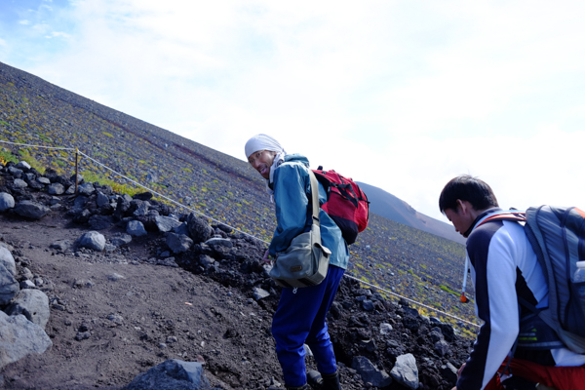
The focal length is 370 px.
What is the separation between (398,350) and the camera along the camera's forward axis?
460cm

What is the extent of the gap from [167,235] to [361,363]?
362 cm

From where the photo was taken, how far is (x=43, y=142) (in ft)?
39.3

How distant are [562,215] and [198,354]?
3.37 m

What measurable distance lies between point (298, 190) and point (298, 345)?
113cm

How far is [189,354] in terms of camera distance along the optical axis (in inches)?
147

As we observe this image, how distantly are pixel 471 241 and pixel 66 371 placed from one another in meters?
3.15

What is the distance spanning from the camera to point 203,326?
14.3ft

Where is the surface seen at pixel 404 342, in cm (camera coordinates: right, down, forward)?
(145, 192, 485)

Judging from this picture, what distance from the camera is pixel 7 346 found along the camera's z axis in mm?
2951

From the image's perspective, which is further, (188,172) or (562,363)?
(188,172)

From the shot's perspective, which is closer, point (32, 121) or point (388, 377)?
point (388, 377)

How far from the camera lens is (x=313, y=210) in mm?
2715

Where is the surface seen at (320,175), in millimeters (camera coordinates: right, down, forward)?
(218, -157, 2930)

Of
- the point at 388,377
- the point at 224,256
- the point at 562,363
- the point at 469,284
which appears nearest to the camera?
the point at 562,363

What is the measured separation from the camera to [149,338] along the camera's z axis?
12.4 feet

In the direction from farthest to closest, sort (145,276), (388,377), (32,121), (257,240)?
(32,121) > (257,240) > (145,276) > (388,377)

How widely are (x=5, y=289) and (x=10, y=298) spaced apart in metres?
0.11

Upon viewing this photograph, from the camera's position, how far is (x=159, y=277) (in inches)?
202

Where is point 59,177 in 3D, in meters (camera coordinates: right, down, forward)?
(-4.90, -0.36, 7.88)

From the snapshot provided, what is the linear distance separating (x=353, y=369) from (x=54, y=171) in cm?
791

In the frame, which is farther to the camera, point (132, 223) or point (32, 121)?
point (32, 121)

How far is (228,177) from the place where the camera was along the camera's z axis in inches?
941
